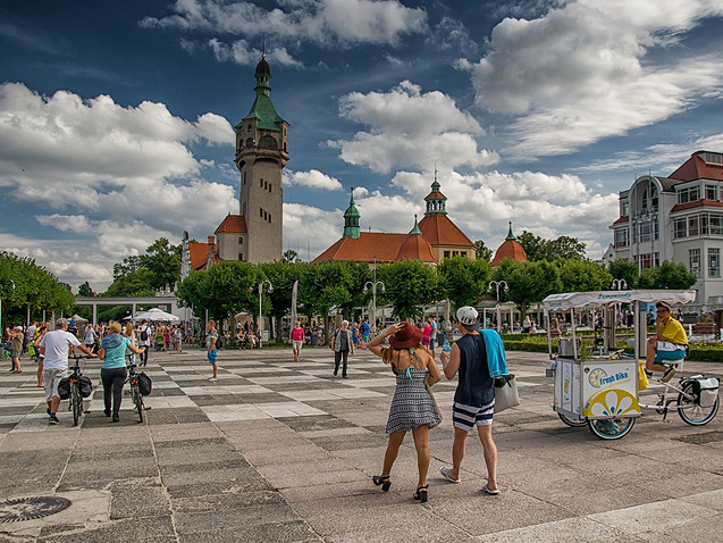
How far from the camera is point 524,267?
6119 cm

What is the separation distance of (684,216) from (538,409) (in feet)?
189

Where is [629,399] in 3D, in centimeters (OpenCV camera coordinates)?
(366, 175, 830)

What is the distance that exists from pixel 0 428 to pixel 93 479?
14.8 ft

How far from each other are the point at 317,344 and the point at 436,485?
34.2 meters

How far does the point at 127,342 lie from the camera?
1052cm

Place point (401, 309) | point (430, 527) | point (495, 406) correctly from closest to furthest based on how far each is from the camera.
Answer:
point (430, 527), point (495, 406), point (401, 309)

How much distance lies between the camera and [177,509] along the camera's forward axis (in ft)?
18.7

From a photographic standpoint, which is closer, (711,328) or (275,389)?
(275,389)

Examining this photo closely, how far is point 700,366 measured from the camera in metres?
20.3

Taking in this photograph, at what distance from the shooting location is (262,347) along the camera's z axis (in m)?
40.7

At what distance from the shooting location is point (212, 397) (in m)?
14.1

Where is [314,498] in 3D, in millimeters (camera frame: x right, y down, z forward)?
(-456, 2224, 6024)

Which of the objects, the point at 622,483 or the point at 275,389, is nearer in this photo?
the point at 622,483

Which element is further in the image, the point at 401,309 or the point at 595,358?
the point at 401,309

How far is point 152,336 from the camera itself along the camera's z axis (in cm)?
4151

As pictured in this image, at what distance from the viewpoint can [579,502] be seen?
5.73 meters

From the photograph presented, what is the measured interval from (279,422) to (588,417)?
16.7 feet

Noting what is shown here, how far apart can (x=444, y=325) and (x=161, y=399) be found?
2189 inches

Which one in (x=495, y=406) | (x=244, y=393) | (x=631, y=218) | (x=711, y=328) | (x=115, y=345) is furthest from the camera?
(x=631, y=218)

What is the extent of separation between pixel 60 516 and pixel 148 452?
266cm

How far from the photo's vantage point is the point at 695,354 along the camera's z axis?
2252 centimetres

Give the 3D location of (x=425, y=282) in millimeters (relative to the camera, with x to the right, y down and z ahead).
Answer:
(5510, 943, 52941)
